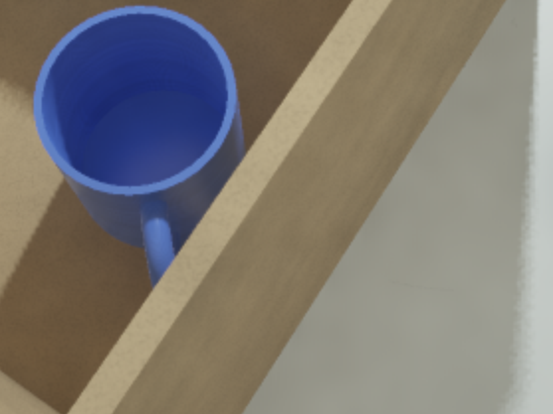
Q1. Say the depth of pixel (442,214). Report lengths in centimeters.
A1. 44.3 cm

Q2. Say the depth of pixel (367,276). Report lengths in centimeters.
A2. 43.6 cm

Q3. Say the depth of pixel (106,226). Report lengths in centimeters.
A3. 42.5 cm

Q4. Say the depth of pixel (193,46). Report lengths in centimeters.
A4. 39.7 cm

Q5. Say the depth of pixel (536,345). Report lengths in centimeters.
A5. 42.7 cm

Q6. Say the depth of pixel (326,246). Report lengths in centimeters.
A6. 36.8 cm

